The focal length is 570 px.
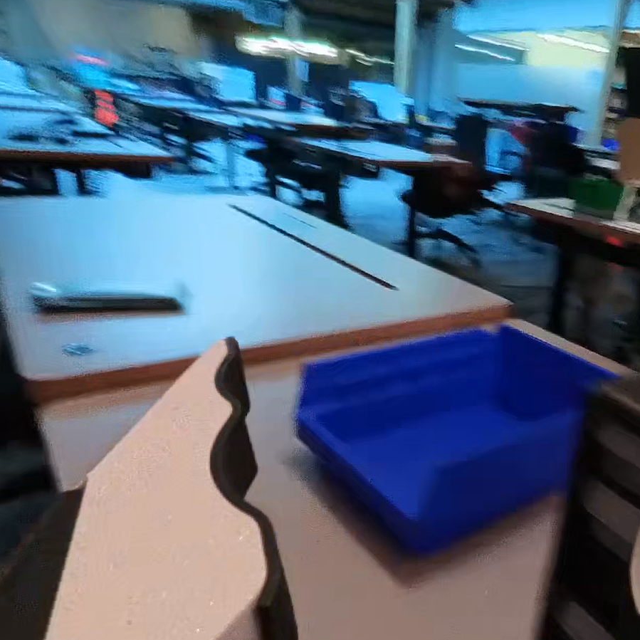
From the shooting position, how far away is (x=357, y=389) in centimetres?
61.9

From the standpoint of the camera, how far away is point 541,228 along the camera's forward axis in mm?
2409

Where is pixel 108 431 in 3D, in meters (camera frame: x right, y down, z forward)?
(-0.214, 0.124, 0.673)

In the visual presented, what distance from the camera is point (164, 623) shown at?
0.226 feet

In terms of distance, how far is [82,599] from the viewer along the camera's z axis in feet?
0.244

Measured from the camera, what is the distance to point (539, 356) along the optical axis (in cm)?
65.1

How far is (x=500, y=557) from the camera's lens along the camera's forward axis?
45.4 centimetres

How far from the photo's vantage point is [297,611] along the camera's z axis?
0.419m

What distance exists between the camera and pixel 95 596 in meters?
0.074

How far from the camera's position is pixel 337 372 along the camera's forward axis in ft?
1.990
